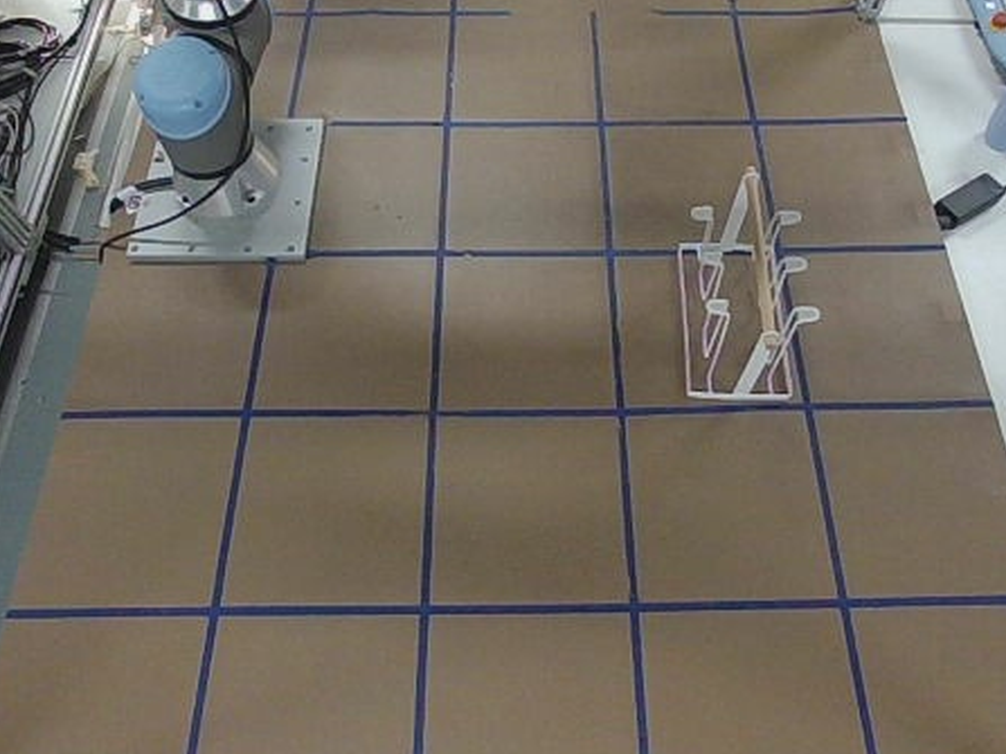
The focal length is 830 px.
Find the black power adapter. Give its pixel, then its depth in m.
(984, 192), 1.303 m
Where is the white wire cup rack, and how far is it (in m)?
(737, 331), 1.117 m
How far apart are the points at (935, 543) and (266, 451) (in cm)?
81.4
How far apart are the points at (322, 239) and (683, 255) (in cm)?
51.5
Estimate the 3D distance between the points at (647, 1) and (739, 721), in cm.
111.2
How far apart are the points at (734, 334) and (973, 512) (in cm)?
34.9
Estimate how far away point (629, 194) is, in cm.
123.2
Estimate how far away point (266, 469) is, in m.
1.030
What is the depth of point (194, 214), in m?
1.180
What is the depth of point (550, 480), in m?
1.021
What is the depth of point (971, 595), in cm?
95.0
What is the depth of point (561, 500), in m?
1.007
